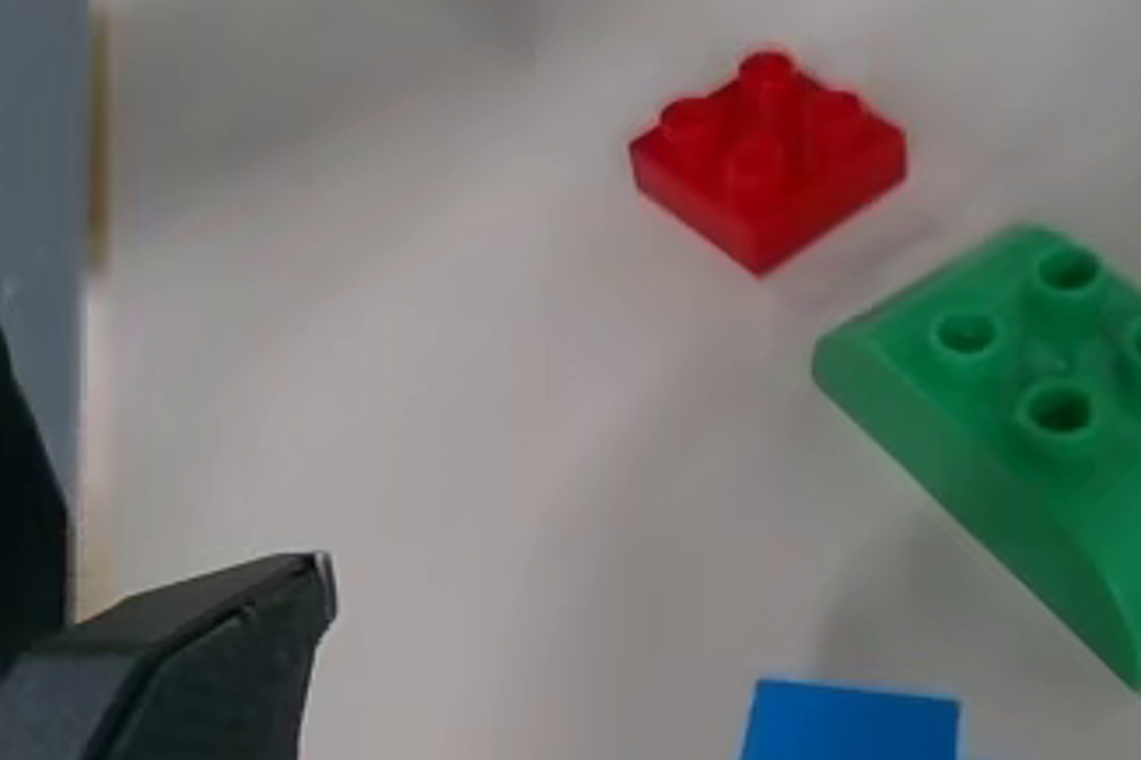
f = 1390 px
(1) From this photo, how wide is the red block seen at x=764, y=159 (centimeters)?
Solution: roughly 3.3 centimeters
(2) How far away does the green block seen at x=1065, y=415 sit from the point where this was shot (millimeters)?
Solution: roughly 170 millimeters
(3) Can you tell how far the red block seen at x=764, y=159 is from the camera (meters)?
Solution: roughly 0.215 meters
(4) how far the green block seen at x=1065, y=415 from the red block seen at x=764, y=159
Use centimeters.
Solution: roughly 7.1 centimeters
